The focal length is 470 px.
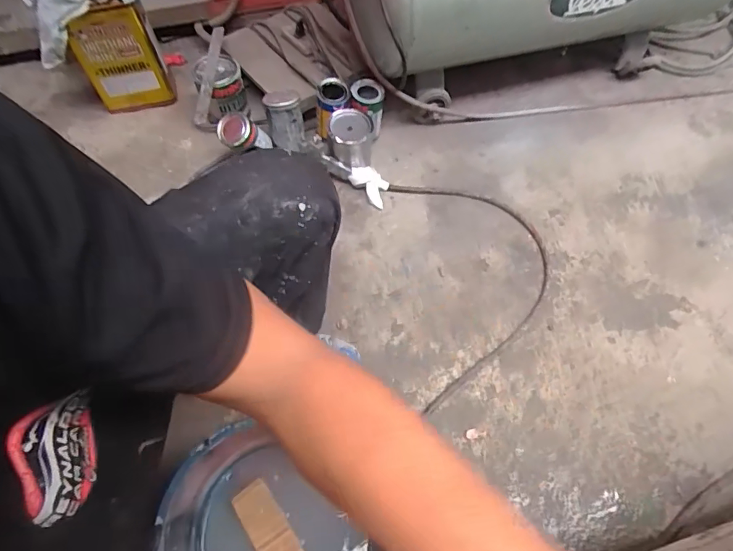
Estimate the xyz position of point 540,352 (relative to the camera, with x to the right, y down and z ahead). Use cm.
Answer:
(32.4, 14.3, 87.3)

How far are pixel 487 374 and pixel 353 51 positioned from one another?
787 millimetres

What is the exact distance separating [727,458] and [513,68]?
892 mm

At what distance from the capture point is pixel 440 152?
1.086 m

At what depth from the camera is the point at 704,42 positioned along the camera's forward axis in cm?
135.1

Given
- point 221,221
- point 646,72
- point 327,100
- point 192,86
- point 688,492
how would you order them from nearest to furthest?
1. point 221,221
2. point 688,492
3. point 327,100
4. point 192,86
5. point 646,72

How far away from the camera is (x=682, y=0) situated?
1035mm

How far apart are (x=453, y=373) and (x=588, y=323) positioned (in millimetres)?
290

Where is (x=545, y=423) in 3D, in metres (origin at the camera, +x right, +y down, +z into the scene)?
(0.310, 0.257, 0.814)

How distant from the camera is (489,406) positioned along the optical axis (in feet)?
2.718

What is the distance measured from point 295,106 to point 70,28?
44.7 cm

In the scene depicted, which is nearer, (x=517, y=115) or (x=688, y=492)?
(x=688, y=492)

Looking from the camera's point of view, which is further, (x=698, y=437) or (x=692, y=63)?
(x=692, y=63)

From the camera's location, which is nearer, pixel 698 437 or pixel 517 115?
pixel 698 437

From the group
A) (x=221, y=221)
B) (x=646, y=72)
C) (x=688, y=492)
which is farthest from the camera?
(x=646, y=72)

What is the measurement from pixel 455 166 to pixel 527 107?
277 millimetres

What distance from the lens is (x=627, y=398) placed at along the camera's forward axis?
0.845 metres

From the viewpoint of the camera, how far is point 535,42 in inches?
39.88

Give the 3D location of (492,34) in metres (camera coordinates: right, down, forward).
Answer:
(0.251, -0.481, 0.936)

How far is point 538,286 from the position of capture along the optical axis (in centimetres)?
94.2

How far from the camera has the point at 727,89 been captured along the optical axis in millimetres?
1234

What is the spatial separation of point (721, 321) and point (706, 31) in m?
0.931

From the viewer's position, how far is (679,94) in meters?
1.219
